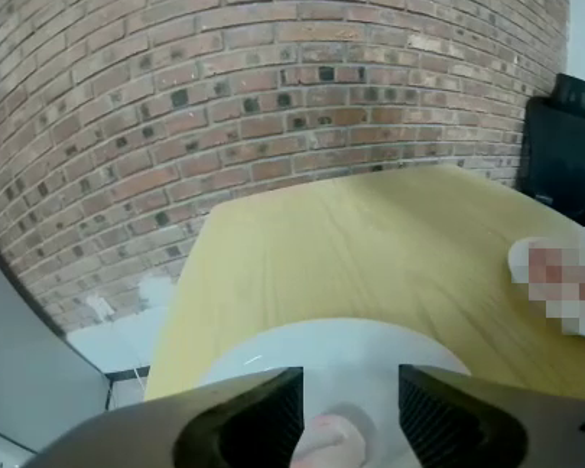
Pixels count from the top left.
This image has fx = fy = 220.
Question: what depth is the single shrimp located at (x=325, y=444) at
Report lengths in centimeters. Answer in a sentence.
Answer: The camera sees the single shrimp located at (x=325, y=444) at a depth of 9.1 centimeters.

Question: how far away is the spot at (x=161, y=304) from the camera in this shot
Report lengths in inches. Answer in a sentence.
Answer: The spot at (x=161, y=304) has a depth from the camera of 31.6 inches.

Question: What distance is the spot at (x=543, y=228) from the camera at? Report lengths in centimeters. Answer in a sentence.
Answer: The spot at (x=543, y=228) appears at a camera distance of 18.5 centimeters.

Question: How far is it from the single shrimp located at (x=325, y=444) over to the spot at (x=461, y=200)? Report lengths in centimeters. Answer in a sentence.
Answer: The spot at (x=461, y=200) lies at a distance from the single shrimp located at (x=325, y=444) of about 38.9 centimeters.

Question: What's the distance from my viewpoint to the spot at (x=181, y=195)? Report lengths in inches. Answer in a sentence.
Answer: The estimated depth of the spot at (x=181, y=195) from the camera is 25.2 inches.

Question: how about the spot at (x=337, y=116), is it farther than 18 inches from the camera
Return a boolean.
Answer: True

